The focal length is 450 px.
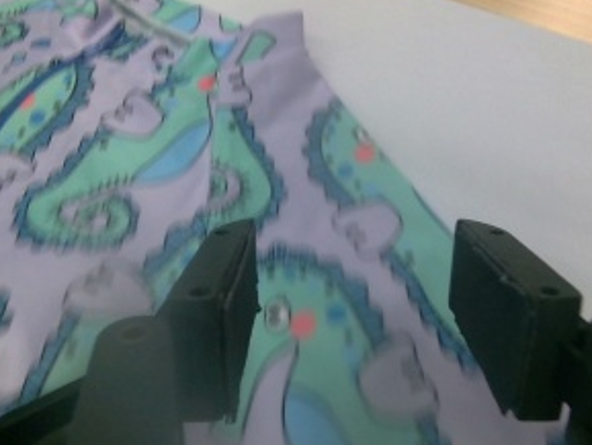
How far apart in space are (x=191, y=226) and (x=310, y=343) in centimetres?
5.6

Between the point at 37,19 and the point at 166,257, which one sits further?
the point at 37,19

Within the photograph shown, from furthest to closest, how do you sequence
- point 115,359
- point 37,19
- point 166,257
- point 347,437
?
point 37,19
point 166,257
point 347,437
point 115,359

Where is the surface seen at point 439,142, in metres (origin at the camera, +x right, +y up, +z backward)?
(0.061, 0.034, -0.186)

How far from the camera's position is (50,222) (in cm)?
16.1

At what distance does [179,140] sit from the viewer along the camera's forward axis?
0.586ft

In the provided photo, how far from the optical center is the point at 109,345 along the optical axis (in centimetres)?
6.8

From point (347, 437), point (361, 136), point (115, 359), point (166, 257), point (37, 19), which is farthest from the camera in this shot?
point (37, 19)

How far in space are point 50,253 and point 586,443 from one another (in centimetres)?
15.8

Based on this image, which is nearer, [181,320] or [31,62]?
[181,320]

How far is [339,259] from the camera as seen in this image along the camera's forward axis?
0.498ft

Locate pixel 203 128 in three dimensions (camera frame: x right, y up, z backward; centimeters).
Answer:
(-3.7, 3.8, -18.1)

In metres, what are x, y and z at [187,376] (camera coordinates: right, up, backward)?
(-0.018, -0.026, -0.076)

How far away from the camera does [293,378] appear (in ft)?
0.436

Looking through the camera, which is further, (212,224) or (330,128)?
(330,128)

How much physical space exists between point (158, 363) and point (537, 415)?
0.198 feet

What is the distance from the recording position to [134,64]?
0.200m

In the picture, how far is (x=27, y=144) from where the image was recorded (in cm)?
17.8

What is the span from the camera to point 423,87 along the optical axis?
204 millimetres

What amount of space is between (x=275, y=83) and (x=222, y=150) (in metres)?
0.044

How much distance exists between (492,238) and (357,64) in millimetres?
147

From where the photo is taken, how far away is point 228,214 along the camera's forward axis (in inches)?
6.22

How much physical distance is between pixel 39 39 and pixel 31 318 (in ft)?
0.444
